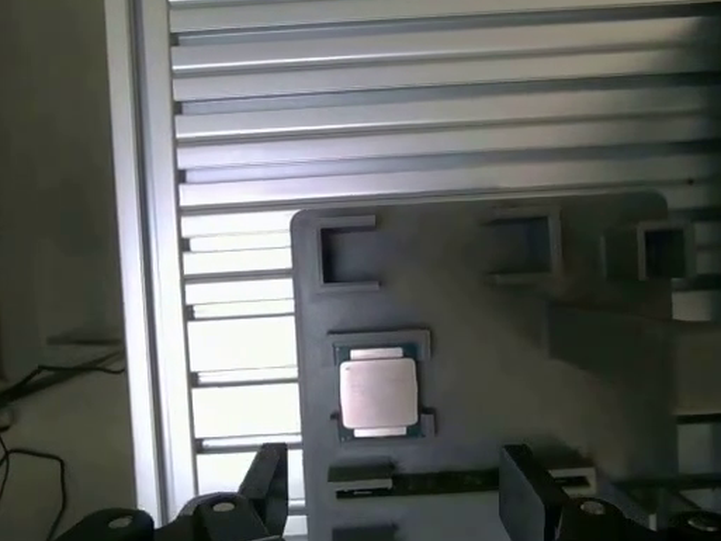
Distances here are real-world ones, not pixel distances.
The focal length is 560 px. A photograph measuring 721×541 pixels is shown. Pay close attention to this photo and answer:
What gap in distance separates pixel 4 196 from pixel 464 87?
1.134 m

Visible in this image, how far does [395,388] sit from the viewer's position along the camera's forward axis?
299 millimetres

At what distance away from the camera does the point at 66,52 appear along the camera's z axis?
3.719 feet

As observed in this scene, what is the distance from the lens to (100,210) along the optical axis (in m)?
1.127

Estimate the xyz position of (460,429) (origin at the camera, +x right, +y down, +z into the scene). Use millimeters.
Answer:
(57, 91, 314)

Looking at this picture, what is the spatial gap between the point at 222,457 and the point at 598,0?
13.51 inches

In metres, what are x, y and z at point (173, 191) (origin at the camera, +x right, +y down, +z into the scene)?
(-0.108, -0.046, 0.320)

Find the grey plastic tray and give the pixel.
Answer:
[607,302]

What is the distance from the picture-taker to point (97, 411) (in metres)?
1.132

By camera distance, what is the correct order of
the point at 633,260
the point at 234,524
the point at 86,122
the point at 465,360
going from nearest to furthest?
the point at 234,524
the point at 633,260
the point at 465,360
the point at 86,122

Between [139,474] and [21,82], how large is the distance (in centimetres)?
112.1

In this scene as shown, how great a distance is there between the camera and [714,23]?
1.054 ft

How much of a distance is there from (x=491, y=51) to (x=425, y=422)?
0.215 m

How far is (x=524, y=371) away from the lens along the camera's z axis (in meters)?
0.315

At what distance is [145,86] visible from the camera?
0.327m

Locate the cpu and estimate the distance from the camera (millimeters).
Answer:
(378, 392), 299 millimeters

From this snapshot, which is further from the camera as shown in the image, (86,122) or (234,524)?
(86,122)

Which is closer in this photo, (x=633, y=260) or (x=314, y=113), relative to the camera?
(x=633, y=260)

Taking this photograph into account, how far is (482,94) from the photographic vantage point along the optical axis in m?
0.323
